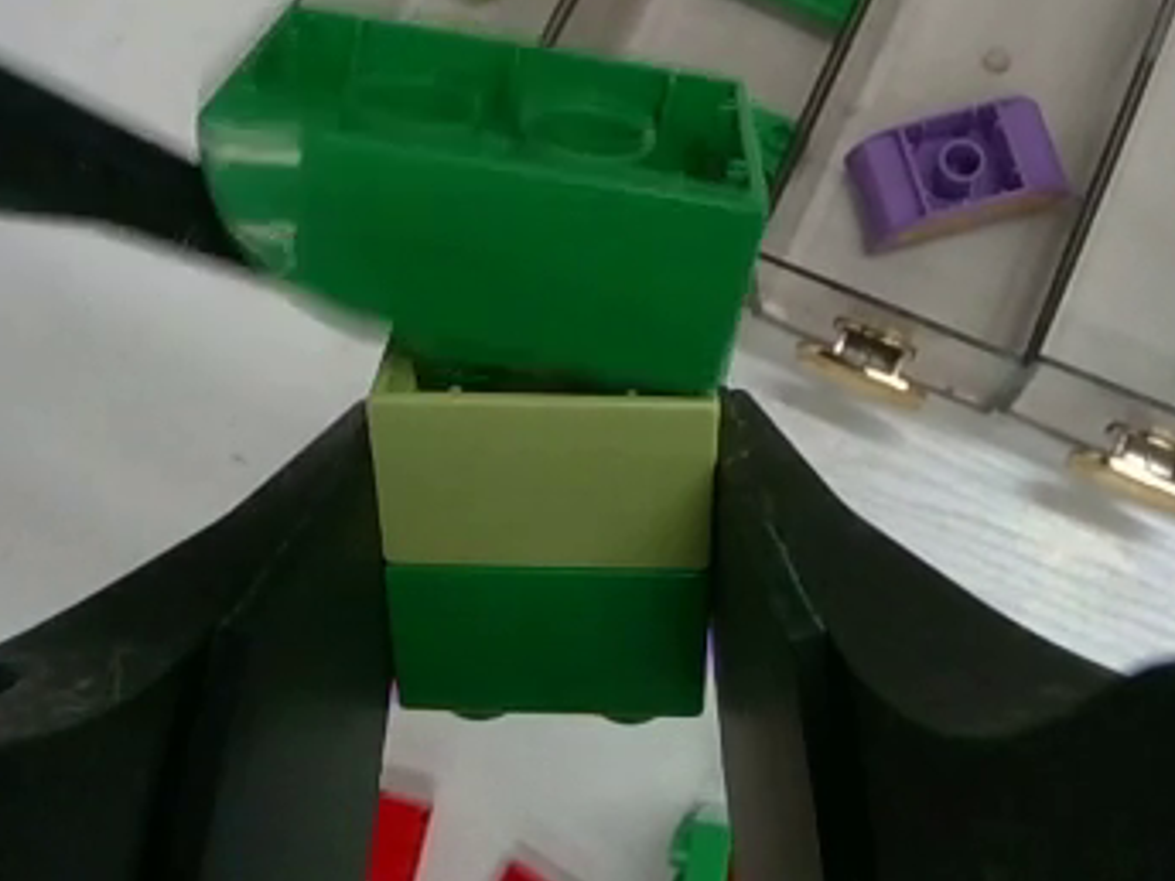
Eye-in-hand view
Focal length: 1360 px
A graduated filter darkens the photo progressively toward its bottom edge. Which of the green brick at (486, 640) or the square yellow-green brick at (565, 479) gets darkened more? Answer in JSON.

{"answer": "the green brick"}

Seen from the camera, in which direction would pushing the square yellow-green brick at (565, 479) sideways never bring it nearer to the purple brick at (964, 169): right or left? Answer in JSON.

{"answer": "left"}

If a robot wrongly reported which side of the purple brick at (964, 169) the green brick at (486, 640) is on, what did it report, right or left? Answer in JSON.

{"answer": "right"}

A robot ignoring depth compares the image sizes of the purple brick at (964, 169) and the green brick at (486, 640). Would it overestimate or underestimate the true size of the green brick at (486, 640) relative to the purple brick at (964, 169)? Answer in JSON.

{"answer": "overestimate"}

